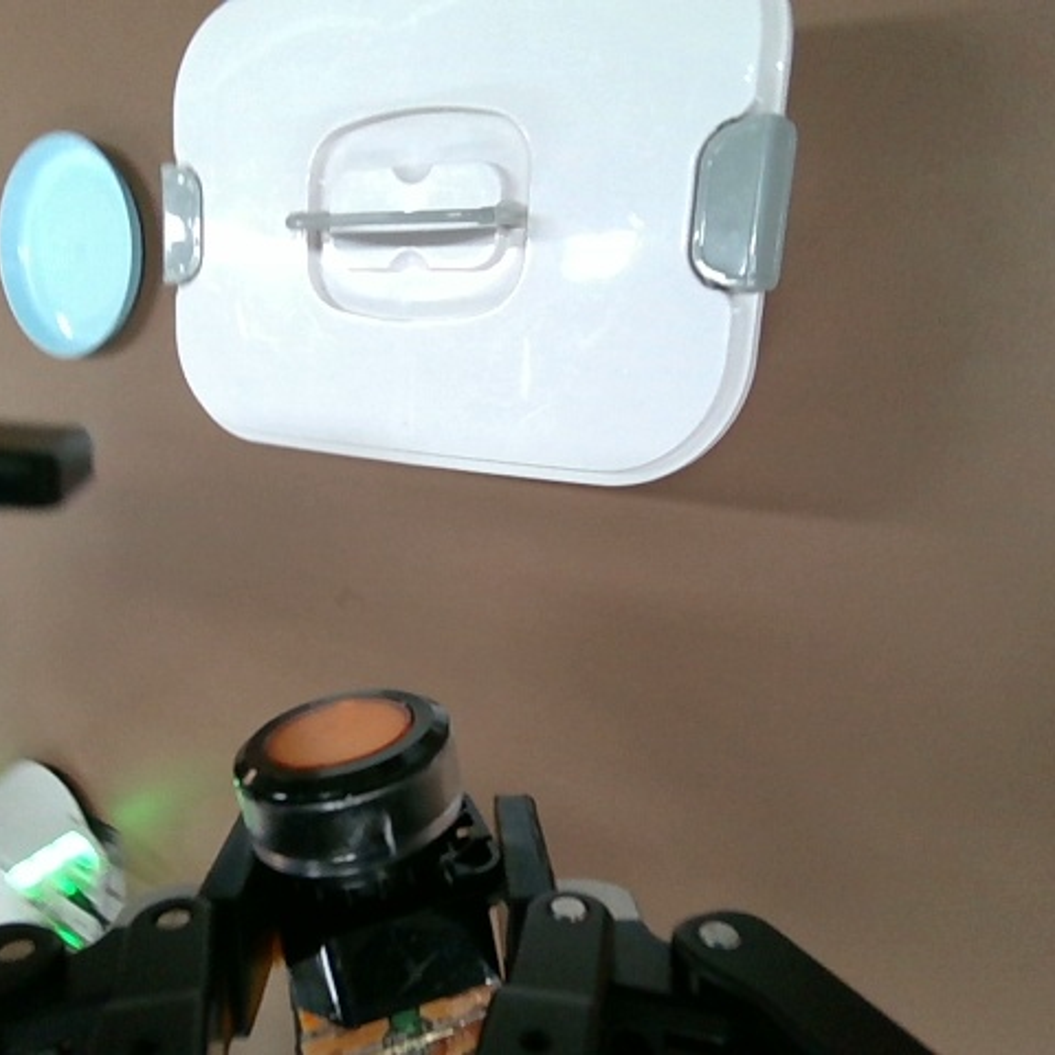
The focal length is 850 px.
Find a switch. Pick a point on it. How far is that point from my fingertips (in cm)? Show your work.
Where the fingertips would meet: pixel (388, 840), depth ≈ 16.4 cm
Switch: pixel (346, 770), depth ≈ 12.3 cm
Forward = object depth − fingertip depth = 12.3 − 16.4 = -4.1 cm
Right of the fingertips ≈ -0.3 cm
Down from the fingertips ≈ -2.5 cm
Total distance = √(forward² + right² + down²) = √((-4.1)² + (-0.3)² + (-2.5)²) = 4.8 cm
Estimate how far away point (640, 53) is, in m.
0.347
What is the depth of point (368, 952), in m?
0.125
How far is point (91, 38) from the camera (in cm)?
70.7
